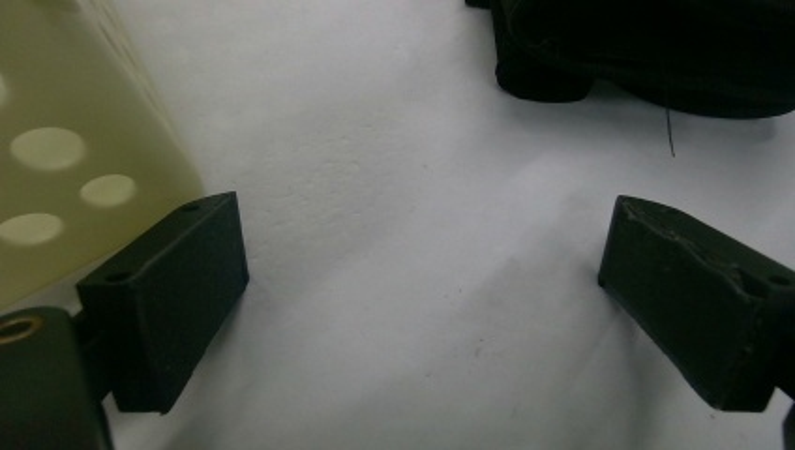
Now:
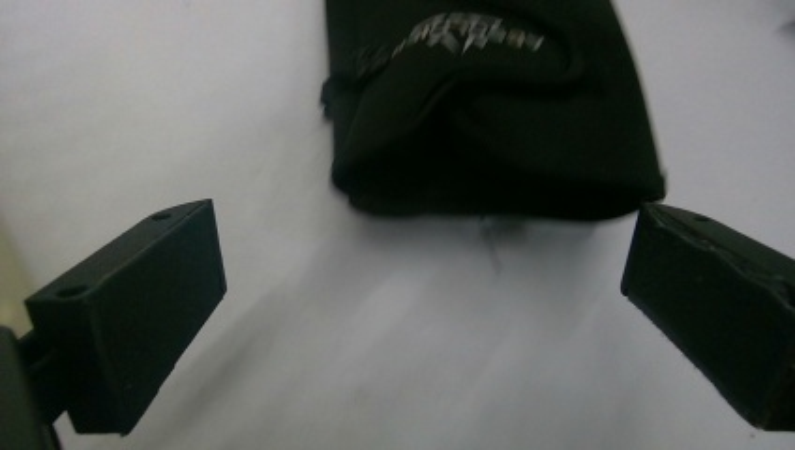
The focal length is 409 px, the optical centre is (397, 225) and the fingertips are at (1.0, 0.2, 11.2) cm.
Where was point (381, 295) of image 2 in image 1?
[535, 175]
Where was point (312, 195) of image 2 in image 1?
[454, 72]
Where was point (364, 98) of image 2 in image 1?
out of view
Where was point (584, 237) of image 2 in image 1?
[765, 136]
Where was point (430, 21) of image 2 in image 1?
out of view
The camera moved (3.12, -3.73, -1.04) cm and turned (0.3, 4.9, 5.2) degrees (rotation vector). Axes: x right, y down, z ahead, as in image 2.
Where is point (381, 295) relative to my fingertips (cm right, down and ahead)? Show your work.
Same point in image 1: (535, 175)
Lens distortion: small
With the camera's turn undone = (535, 175) rotated by (-0.3, -4.9, -5.2) degrees = (492, 168)
Parallax in y = 168 − 295 = -127 px
Pixels from centre = 168 − 225 = -57 px
Depth = (focal length × move down − pixels from centre × move ahead) ÷ parallax = (409 × (-3.73) − (-57) × (-1.04)) ÷ (-127) = (-1525.57 − 59.28) ÷ (-127) = -1584.85 ÷ (-127) = 12.5 cm
Right of the camera = (x − centre x) × depth ÷ focal length = (381 − 397) × 12.5 ÷ 409 = -0.5 cm
Down from the camera = (y − centre y) × depth ÷ focal length = (295 − 225) × 12.5 ÷ 409 = 2.1 cm
Offset = (right, down, depth) − fingertips = (-0.5, 2.1, 12.5) − (1.0, 0.2, 11.2) = (-1.5, 1.9, 1.3) cm
Between the fingers? no
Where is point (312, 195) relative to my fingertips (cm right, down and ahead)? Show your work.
Same point in image 1: (454, 72)
Lens distortion: small
With the camera's turn undone = (454, 72) rotated by (-0.3, -4.9, -5.2) degrees = (405, 73)
Parallax in y = 73 − 195 = -122 px
Pixels from centre = 73 − 225 = -152 px
Depth = (focal length × move down − pixels from centre × move ahead) ÷ parallax = (409 × (-3.73) − (-152) × (-1.04)) ÷ (-122) = (-1525.57 − 158.08) ÷ (-122) = -1683.65 ÷ (-122) = 13.8 cm
Right of the camera = (x − centre x) × depth ÷ focal length = (312 − 397) × 13.8 ÷ 409 = -2.9 cm
Down from the camera = (y − centre y) × depth ÷ focal length = (195 − 225) × 13.8 ÷ 409 = -1.0 cm
Offset = (right, down, depth) − fingertips = (-2.9, -1.0, 13.8) − (1.0, 0.2, 11.2) = (-3.9, -1.2, 2.6) cm
Between the fingers? no
